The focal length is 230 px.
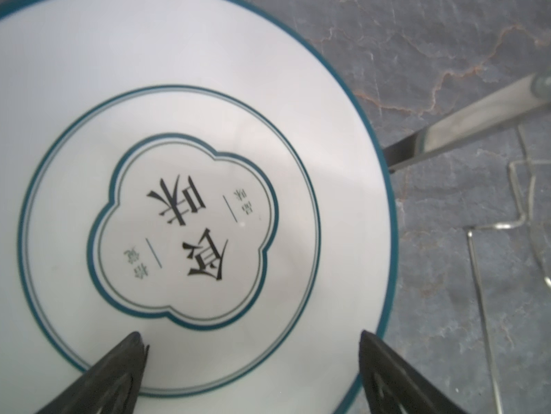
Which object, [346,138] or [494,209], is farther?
[494,209]

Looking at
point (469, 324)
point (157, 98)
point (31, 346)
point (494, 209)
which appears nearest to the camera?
point (31, 346)

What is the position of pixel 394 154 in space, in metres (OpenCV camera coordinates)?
(0.066, -0.027, 0.137)

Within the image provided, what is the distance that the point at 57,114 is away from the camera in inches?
3.50

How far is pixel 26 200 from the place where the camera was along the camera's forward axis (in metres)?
0.083

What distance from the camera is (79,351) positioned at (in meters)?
0.084

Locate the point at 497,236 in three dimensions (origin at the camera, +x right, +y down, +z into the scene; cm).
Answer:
(16.3, 2.1, 18.8)

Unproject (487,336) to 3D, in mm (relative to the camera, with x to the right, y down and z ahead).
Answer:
(143, 83, 171)

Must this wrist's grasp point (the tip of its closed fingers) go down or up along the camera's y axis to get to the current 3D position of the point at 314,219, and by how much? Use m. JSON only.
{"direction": "up", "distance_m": 0.045}

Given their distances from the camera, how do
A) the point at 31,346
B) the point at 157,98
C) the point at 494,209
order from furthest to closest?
the point at 494,209 > the point at 157,98 > the point at 31,346

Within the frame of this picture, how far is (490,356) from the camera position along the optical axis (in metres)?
0.170

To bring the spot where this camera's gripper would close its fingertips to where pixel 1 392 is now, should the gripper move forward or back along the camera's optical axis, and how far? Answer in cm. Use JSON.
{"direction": "back", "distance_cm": 2.5}

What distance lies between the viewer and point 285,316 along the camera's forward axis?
4.53 inches

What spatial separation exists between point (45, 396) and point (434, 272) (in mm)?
208

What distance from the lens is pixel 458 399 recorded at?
6.13 inches

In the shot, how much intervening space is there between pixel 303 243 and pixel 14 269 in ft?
0.402

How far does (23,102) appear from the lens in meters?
0.082

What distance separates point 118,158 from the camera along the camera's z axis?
0.098 m

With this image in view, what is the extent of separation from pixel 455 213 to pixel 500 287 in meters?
0.061

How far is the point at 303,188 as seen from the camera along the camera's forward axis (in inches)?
5.04

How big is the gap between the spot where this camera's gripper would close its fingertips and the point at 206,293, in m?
0.029

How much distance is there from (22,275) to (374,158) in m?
0.162

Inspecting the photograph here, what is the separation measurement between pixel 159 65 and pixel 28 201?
0.078 m

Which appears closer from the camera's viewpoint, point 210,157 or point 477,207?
point 210,157

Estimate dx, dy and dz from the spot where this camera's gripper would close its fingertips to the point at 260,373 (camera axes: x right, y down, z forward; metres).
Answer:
(0.003, 0.019, 0.012)

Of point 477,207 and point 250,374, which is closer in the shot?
point 250,374

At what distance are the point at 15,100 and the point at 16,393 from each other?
0.100 meters
